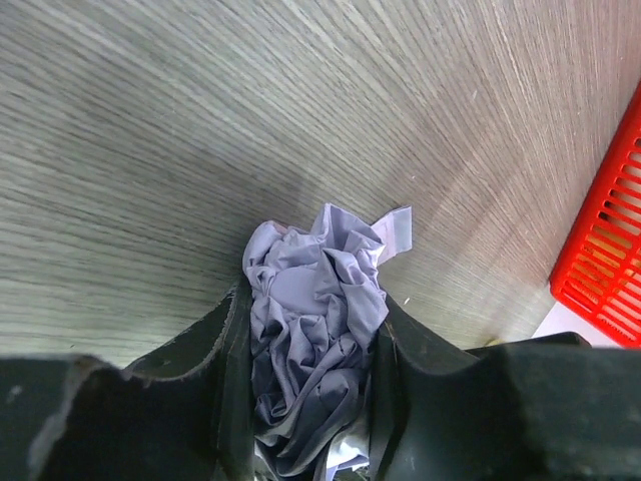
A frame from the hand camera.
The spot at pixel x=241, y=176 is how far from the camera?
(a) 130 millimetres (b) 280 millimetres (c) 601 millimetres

a

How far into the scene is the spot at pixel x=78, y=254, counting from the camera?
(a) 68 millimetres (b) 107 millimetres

b

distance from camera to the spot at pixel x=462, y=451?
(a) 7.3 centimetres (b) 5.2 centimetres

b

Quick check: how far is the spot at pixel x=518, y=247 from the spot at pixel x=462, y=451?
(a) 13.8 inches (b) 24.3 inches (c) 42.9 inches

a

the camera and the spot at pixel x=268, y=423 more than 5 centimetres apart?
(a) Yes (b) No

a

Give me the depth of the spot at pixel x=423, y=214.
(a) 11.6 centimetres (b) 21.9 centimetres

b

